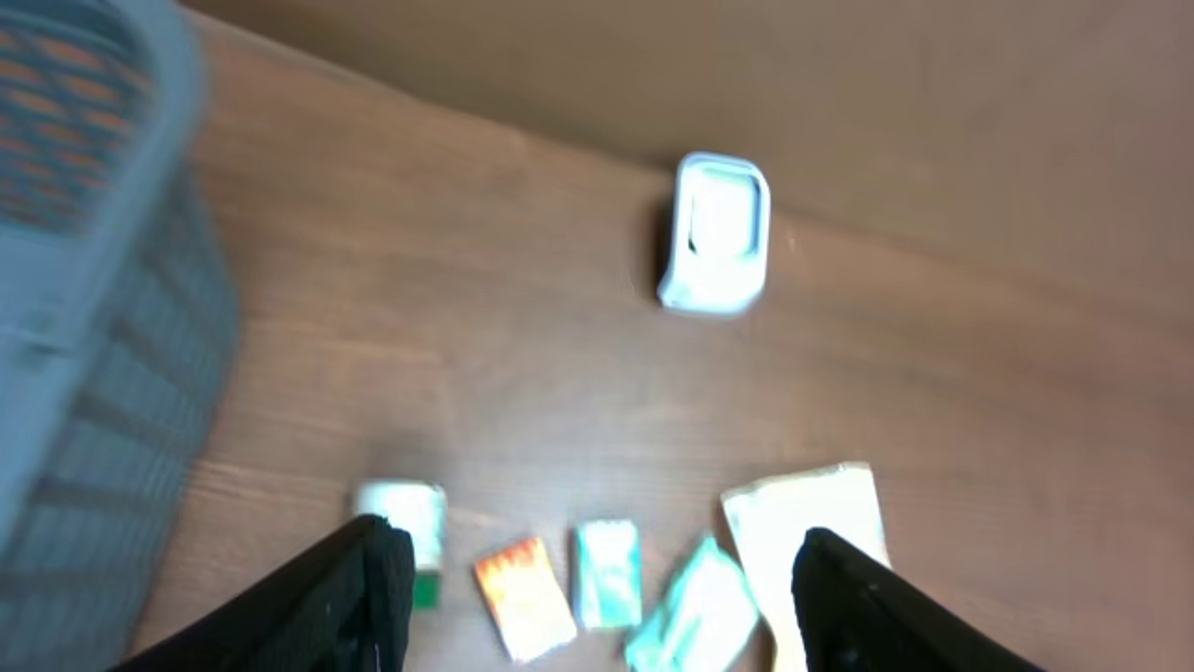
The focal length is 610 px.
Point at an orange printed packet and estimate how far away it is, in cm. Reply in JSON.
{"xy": [525, 596], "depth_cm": 45.0}
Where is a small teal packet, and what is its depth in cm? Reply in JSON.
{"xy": [694, 635], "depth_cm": 47.7}
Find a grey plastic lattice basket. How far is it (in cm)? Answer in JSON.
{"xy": [97, 129], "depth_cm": 32.7}
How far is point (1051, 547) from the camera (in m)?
0.62
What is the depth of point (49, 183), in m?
0.38
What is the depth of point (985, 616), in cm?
57.8
